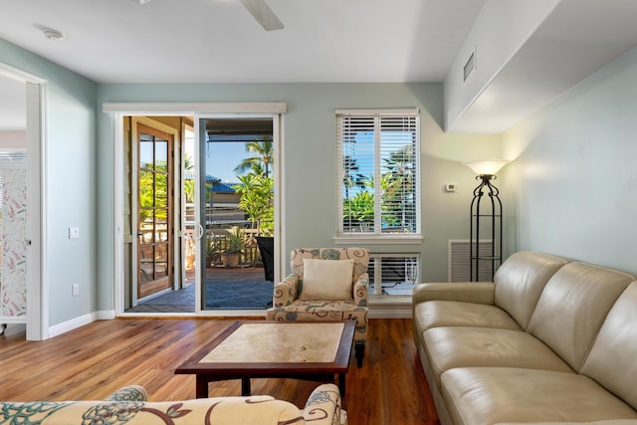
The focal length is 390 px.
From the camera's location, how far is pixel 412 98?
438 cm

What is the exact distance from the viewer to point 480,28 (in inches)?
111

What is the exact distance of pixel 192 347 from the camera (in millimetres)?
3441

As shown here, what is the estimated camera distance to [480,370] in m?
1.73

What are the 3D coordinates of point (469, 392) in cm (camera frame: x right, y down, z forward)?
(60, 72, 155)

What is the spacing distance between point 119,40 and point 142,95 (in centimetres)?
118

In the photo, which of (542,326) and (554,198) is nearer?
(542,326)

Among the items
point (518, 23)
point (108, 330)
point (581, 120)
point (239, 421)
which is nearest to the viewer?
point (239, 421)

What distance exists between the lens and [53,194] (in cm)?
381

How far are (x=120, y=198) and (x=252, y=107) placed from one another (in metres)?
1.84

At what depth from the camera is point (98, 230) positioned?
440 cm

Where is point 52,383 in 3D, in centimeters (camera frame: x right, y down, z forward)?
(-186, 120, 272)

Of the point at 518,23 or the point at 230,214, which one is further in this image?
the point at 230,214

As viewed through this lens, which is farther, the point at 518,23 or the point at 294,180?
the point at 294,180

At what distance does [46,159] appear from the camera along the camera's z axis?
372cm

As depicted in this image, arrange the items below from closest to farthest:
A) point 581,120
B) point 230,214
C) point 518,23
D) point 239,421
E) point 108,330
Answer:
point 239,421 → point 518,23 → point 581,120 → point 108,330 → point 230,214

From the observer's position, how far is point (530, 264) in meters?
2.70

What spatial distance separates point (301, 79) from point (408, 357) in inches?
119

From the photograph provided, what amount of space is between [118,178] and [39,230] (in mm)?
1005

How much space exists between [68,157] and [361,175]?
3110mm

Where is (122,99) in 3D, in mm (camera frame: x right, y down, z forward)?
(-2234, -1296, 4441)

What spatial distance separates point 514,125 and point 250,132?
2854 mm

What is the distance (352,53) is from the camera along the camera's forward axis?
3562 mm
